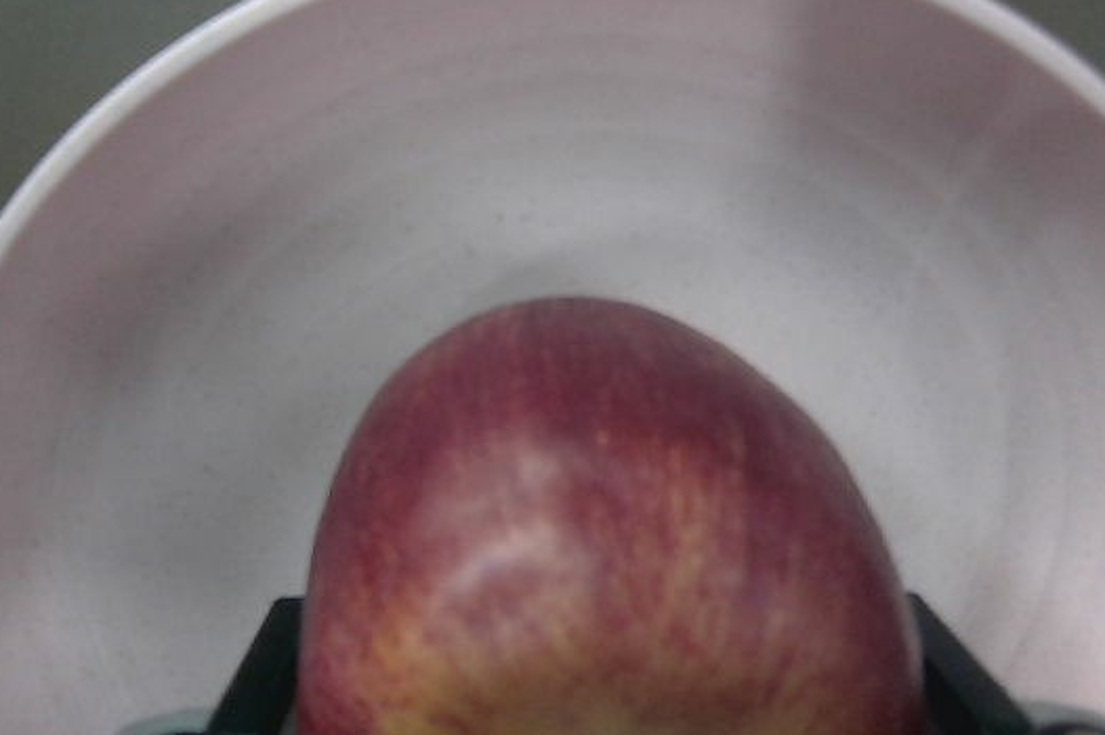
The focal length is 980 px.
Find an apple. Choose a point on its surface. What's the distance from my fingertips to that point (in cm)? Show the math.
Where the fingertips would meet: at (594, 629), depth ≈ 15.9 cm
Apple: at (612, 656), depth ≈ 9.2 cm
Ahead = object depth - fingertip depth = 9.2 - 15.9 = -6.7 cm
Right of the fingertips ≈ -0.3 cm
Down from the fingertips ≈ -1.4 cm
Distance = √(ahead² + right² + down²) = √((-6.7)² + (-0.3)² + (-1.4)²) = 6.9 cm
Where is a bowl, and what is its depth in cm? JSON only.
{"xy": [761, 131], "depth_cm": 13.1}
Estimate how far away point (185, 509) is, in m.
0.15
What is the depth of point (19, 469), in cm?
13.9
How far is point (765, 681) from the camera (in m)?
0.09
